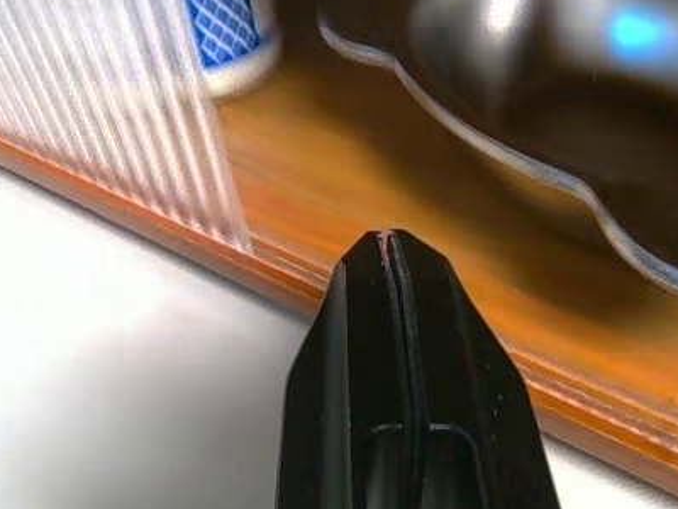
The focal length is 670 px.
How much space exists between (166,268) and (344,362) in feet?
0.434

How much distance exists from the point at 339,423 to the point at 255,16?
0.204m

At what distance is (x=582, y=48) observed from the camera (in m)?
0.223

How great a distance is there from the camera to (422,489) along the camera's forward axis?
74 mm

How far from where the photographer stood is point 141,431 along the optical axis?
17.0 centimetres

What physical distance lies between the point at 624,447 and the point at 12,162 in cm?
20.6

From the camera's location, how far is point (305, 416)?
0.254 feet

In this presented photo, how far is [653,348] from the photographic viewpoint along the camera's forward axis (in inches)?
6.18

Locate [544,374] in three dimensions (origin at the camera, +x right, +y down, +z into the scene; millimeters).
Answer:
(47, 27, 155)

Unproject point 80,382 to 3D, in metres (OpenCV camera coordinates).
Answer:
(-0.070, 0.035, 0.182)

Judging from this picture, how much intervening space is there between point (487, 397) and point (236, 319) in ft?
0.397

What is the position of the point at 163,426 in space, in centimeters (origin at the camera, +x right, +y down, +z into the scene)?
(-4.4, 4.3, 17.1)

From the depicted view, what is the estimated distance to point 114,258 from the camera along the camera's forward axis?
207 mm

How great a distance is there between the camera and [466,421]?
0.239 feet

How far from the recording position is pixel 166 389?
17.8 cm

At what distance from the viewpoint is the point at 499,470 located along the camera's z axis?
7.0cm

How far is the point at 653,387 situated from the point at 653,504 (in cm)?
2.5
